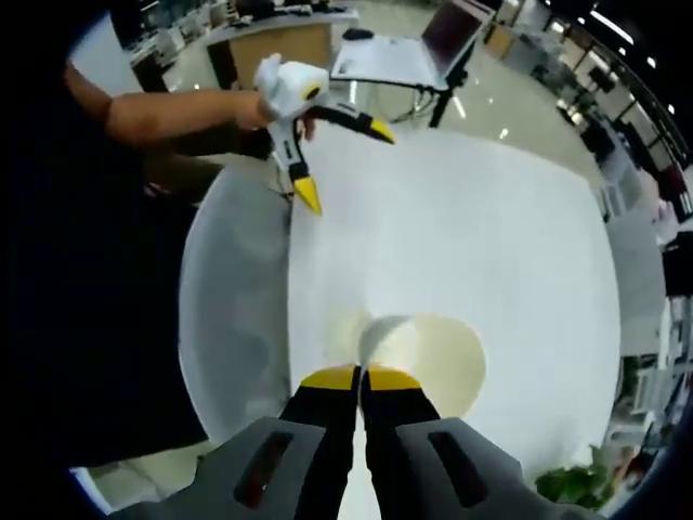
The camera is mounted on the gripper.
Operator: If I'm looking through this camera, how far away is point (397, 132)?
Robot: 51.4cm
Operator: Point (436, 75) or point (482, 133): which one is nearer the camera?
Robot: Point (436, 75)
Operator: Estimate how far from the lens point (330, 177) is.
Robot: 46.1cm
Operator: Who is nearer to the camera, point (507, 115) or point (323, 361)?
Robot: Point (323, 361)
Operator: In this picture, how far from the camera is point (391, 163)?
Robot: 48.4cm
